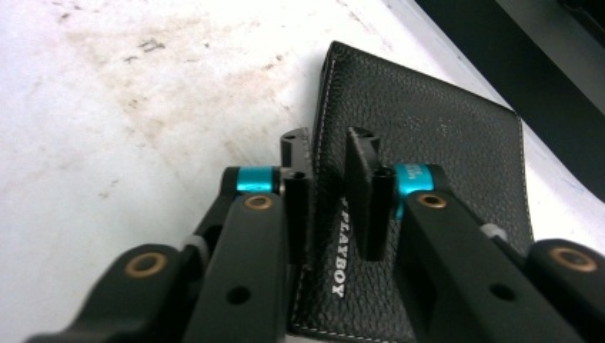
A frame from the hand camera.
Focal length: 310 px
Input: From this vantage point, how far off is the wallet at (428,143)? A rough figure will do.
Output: 13 centimeters
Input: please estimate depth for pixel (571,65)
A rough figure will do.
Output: 21 centimeters
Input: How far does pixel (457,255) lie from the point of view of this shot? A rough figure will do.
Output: 6 centimeters
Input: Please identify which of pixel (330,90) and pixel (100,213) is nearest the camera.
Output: pixel (100,213)
